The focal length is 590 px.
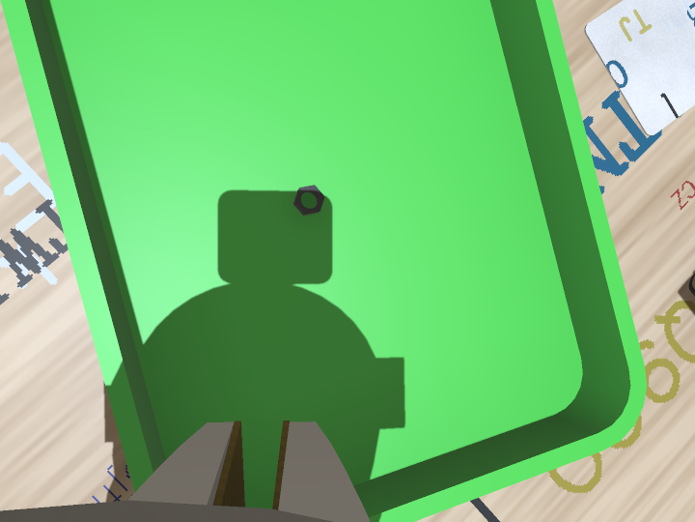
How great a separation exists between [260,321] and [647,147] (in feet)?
0.577

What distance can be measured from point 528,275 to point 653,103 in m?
0.094

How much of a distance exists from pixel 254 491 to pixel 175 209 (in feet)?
0.335

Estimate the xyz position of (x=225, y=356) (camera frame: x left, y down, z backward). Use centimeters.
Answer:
(4.3, 3.3, -20.7)

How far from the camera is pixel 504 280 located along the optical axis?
0.230 metres

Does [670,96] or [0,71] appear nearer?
[0,71]

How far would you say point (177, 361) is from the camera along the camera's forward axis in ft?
0.667

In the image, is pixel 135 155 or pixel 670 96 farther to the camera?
pixel 670 96

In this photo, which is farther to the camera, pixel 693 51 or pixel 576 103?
pixel 693 51

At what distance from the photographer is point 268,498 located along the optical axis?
0.683 ft

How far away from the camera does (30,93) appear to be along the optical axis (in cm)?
17.0

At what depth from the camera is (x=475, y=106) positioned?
23.0cm

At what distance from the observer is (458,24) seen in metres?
0.229

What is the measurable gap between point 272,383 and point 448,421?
6.8 centimetres

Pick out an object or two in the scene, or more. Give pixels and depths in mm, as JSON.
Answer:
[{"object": "tray", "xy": [362, 300], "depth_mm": 218}, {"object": "card", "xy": [650, 57], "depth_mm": 249}, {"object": "nut", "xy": [318, 196], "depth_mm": 211}]

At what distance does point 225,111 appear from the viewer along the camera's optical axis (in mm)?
210

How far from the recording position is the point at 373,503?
196 millimetres

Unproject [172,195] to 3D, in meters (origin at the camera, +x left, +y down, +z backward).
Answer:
(0.061, -0.023, -0.205)
